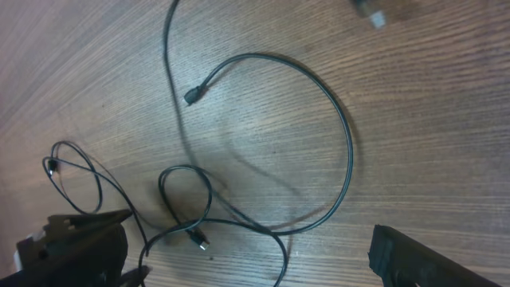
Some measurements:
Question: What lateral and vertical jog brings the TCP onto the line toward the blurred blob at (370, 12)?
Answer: Right: 7.5 cm; up: 7.9 cm

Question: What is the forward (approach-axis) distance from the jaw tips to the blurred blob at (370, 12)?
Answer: 11.2 cm

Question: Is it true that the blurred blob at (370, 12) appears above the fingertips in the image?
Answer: Yes

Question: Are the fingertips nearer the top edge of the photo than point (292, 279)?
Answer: Yes

